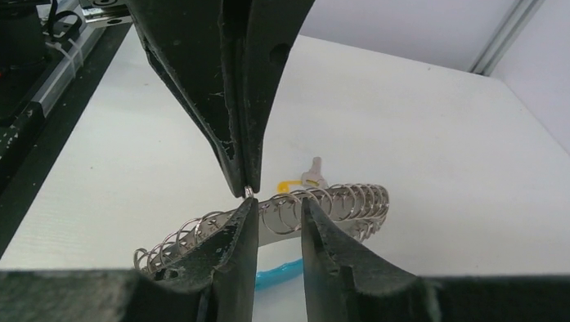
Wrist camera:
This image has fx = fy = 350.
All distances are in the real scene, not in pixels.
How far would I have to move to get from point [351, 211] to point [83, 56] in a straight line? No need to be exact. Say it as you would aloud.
Forty-one centimetres
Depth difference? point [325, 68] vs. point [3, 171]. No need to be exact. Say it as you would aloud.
Twenty-seven centimetres
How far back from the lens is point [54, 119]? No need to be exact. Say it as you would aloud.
Thirty-six centimetres
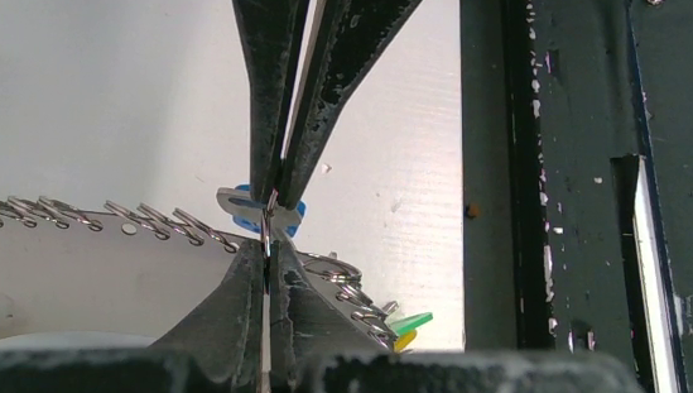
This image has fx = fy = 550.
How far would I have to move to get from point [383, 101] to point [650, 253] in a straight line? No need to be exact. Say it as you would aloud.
Fifteen centimetres
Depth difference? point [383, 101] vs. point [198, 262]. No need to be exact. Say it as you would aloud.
Thirteen centimetres
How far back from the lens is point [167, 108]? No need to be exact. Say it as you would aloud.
Twenty-seven centimetres
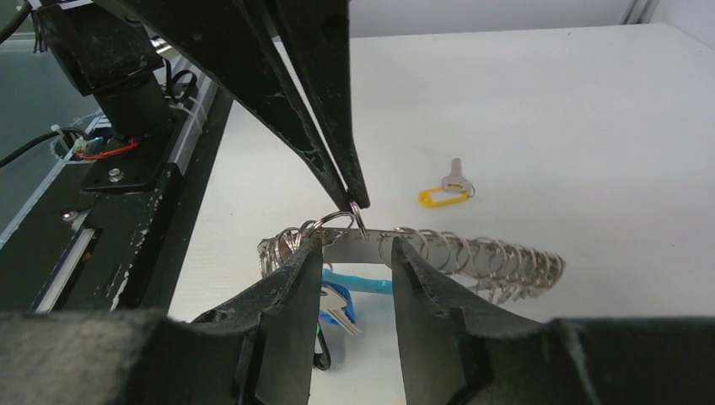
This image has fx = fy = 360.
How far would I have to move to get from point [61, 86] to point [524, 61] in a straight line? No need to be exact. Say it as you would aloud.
Sixty-five centimetres
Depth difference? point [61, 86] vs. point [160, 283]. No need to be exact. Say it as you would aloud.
Nineteen centimetres
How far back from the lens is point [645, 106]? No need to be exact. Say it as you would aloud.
Forty-four centimetres
